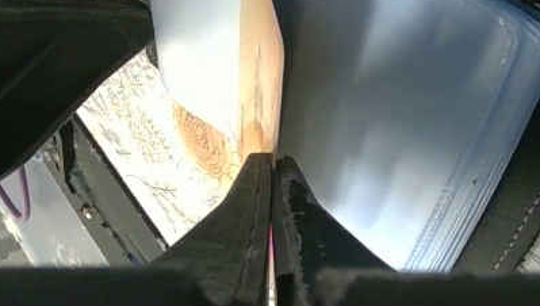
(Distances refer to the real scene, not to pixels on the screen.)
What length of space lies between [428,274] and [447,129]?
0.305 feet

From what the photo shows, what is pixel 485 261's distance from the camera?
14.0 cm

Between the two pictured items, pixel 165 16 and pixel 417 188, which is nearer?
pixel 417 188

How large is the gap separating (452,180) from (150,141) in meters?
0.19

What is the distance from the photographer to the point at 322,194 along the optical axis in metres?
0.17

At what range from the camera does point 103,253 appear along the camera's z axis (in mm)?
446

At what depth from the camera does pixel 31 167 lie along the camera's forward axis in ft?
1.75

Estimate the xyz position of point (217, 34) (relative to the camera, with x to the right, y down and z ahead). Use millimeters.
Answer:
(-16, -37, 180)

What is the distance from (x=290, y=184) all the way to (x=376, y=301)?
0.283 ft

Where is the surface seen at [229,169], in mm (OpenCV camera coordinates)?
(-16, 6, 234)

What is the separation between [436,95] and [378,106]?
0.02 metres

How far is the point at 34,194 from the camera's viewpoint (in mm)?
572

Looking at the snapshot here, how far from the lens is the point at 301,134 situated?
16.7 centimetres

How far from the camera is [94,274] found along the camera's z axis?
0.114 feet

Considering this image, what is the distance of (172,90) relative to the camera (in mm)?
221

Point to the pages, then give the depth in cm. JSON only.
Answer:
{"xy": [263, 53], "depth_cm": 15.1}

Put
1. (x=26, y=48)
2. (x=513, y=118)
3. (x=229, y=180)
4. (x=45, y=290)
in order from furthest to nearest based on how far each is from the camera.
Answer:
(x=229, y=180) → (x=26, y=48) → (x=513, y=118) → (x=45, y=290)
